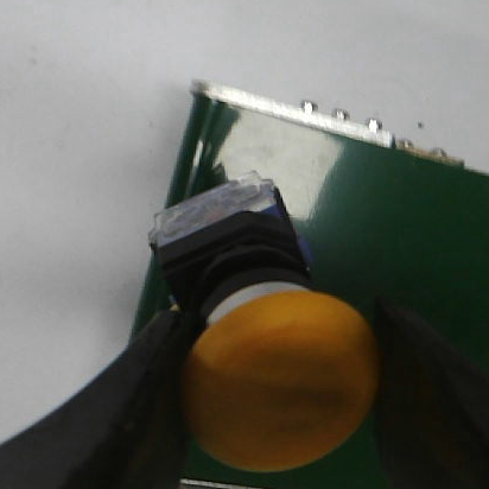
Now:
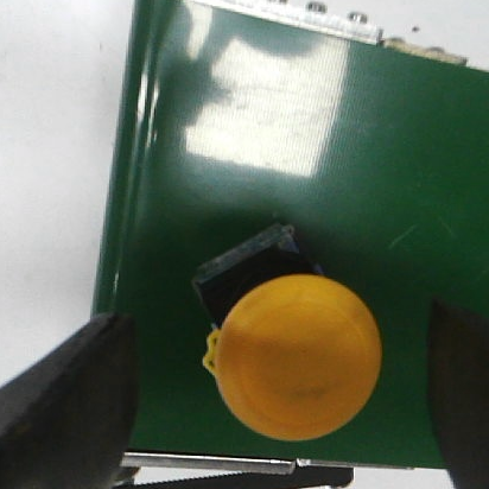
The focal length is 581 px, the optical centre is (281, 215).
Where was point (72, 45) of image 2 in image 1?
[127, 122]
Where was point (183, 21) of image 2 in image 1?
[231, 122]
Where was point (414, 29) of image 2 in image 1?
[419, 125]
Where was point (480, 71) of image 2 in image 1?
[475, 173]
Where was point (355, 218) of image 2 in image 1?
[362, 291]
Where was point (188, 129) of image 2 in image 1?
hidden
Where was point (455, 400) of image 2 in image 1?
on the gripper
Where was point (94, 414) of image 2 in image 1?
on the gripper
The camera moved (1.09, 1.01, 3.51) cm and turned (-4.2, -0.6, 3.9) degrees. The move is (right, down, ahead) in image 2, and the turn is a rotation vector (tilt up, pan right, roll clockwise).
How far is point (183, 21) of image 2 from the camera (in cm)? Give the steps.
Same point in image 1: (231, 122)
Lens distortion: small
With the camera's turn undone = (231, 122) rotated by (4.2, 0.6, -3.9) degrees = (229, 81)
Shift in y = 81 - 21 = 60 px
Pixels from centre = 81 - 215 = -134 px
Depth = (focal length * move down - pixels from centre * move ahead) / shift = (581 * 1.01 - (-134) * 3.51) / 60 = (586.81 - (-470.34)) / 60 = 1057.15 / 60 = 17.6 cm
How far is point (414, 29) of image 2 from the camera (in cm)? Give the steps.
Same point in image 1: (419, 125)
Lens distortion: small
With the camera's turn undone = (419, 125) rotated by (4.2, 0.6, -3.9) degrees = (420, 71)
Shift in y = 71 - 29 = 42 px
Pixels from centre = 71 - 215 = -144 px
Depth = (focal length * move down - pixels from centre * move ahead) / shift = (581 * 1.01 - (-144) * 3.51) / 42 = (586.81 - (-505.44)) / 42 = 1092.25 / 42 = 26.0 cm
